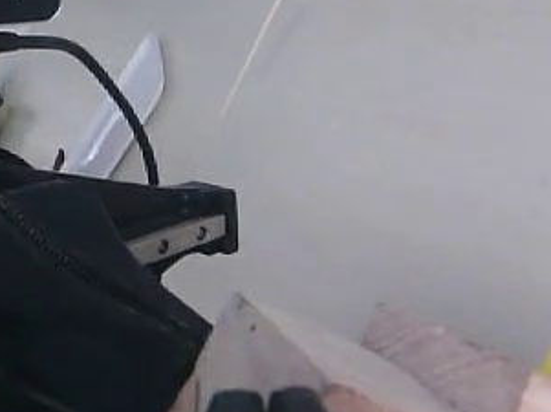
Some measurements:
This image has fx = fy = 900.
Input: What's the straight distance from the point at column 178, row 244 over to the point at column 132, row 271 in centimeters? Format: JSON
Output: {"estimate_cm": 6.3}
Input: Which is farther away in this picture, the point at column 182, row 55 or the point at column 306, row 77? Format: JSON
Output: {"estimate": "point at column 182, row 55"}
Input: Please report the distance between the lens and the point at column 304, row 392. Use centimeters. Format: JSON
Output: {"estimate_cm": 11.6}
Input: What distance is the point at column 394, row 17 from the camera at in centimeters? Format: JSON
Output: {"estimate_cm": 65.9}
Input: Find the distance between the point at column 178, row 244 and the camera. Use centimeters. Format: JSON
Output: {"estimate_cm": 28.3}
